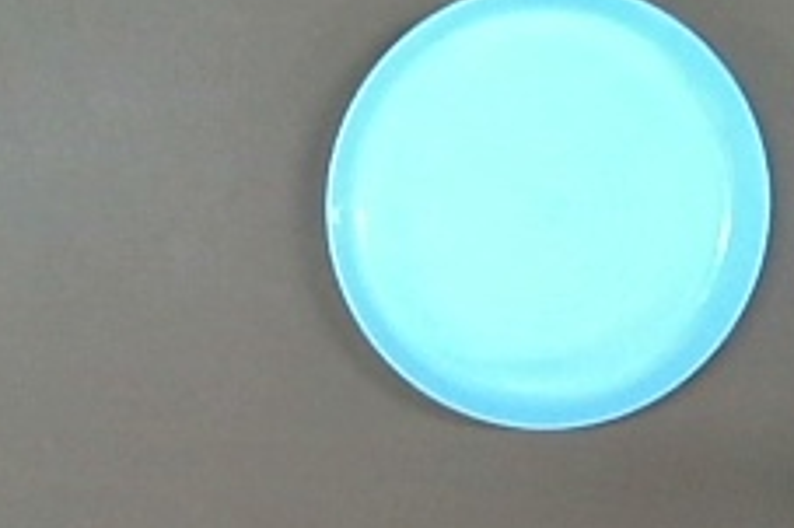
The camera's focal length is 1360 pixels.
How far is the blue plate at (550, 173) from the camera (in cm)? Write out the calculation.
True span ≈ 18.6 cm
Edges: (330, 206), (771, 206)
Apparent span = 771 − 330 = 441 px
Distance = focal length × true span / apparent span = 1360 × 18.6 / 441 = 57.4 cm
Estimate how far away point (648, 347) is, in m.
0.587
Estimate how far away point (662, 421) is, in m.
0.599
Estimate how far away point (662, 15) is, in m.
0.558
